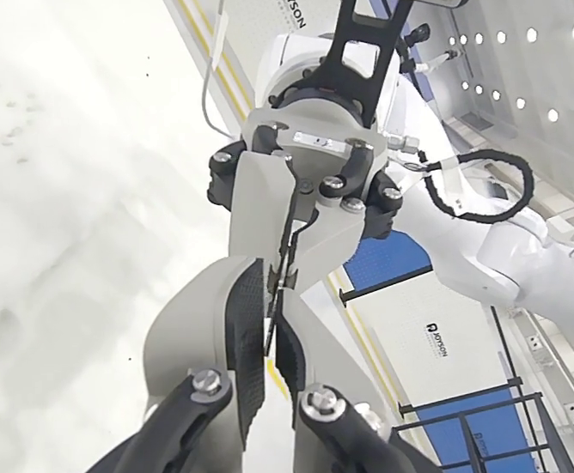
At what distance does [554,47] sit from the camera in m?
5.59

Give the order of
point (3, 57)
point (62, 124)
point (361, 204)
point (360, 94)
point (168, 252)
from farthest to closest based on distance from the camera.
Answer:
point (168, 252), point (62, 124), point (3, 57), point (360, 94), point (361, 204)

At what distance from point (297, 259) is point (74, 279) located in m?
0.19

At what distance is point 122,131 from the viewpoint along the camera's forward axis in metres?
0.39

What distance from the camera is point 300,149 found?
195mm

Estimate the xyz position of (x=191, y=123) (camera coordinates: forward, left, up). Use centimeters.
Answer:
(54.5, 12.3, 14.4)

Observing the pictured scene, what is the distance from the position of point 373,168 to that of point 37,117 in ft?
0.78

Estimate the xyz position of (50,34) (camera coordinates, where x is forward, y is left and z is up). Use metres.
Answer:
(0.339, 0.190, 0.162)

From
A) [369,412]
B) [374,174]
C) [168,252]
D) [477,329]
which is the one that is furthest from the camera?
[477,329]

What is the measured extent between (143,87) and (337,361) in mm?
437

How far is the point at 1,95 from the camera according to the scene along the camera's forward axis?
0.27 m

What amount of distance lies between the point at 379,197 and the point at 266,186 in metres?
0.07

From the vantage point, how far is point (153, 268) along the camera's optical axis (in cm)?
35.4

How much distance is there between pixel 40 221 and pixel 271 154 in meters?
0.17

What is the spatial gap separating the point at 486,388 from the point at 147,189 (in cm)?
417.9

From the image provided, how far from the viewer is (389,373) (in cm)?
404.0

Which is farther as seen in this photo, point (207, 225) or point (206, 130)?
point (206, 130)

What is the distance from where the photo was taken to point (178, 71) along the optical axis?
56.9cm

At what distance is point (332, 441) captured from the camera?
7.5cm

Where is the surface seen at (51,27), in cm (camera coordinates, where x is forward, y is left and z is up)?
(34.2, 19.1, 16.9)

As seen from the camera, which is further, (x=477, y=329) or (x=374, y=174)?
(x=477, y=329)

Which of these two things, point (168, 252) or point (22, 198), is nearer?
point (22, 198)

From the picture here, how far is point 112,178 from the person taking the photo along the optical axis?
34.4 cm
